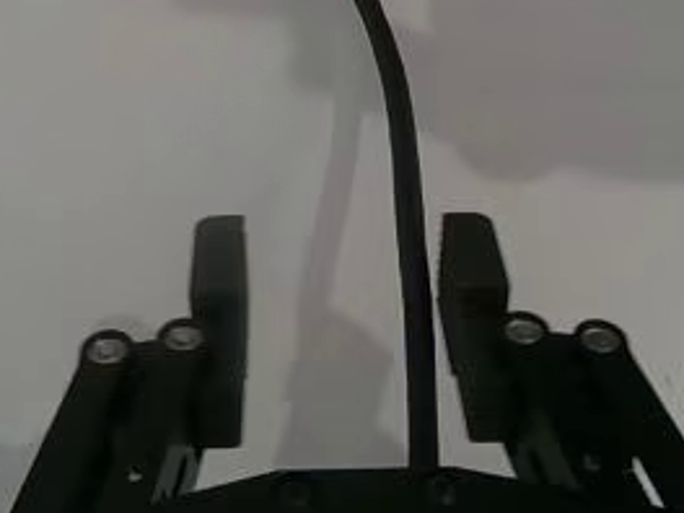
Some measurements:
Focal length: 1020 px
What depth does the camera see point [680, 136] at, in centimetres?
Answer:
about 24.2 cm
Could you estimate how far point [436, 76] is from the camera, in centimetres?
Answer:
about 24.3 cm
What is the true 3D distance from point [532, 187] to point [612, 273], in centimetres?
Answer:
about 2.6 cm
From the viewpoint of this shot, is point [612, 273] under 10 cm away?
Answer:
no
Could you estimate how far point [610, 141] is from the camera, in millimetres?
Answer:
about 239 mm
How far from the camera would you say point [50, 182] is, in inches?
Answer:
about 8.8 in
